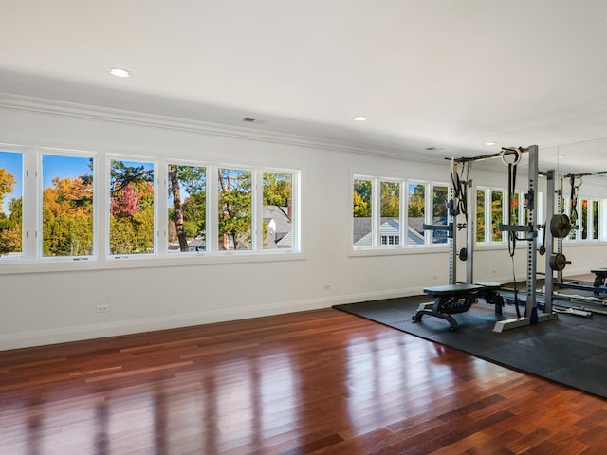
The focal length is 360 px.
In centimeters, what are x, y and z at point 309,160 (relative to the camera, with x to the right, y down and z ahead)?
(9, -102, 551)

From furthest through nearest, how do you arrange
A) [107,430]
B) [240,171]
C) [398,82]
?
[240,171]
[398,82]
[107,430]

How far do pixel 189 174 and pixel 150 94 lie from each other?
1341 mm

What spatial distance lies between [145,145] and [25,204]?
54.7 inches

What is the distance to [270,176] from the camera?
5.33m

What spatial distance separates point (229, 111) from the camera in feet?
13.4

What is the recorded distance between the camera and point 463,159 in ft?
16.9

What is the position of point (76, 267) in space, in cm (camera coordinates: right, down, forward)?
(-252, 45, 399)

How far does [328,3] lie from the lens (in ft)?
6.68

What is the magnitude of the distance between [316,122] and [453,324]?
3.02 m

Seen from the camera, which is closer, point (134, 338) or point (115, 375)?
point (115, 375)

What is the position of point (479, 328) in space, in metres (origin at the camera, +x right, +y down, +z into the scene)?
(2.19, 1.26, 4.48)

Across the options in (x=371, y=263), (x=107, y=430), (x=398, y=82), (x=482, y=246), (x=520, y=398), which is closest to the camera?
(x=107, y=430)

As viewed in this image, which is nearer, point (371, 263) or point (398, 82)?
point (398, 82)

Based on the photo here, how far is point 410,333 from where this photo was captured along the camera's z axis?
429 centimetres

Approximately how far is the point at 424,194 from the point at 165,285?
16.4ft

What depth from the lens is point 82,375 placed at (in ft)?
10.1

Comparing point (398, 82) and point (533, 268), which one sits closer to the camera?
point (398, 82)

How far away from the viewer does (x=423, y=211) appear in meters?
6.98

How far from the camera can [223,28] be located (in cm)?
233

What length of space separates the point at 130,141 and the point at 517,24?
13.0 feet

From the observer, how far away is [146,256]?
443cm

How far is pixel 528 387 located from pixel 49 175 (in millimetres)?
5083
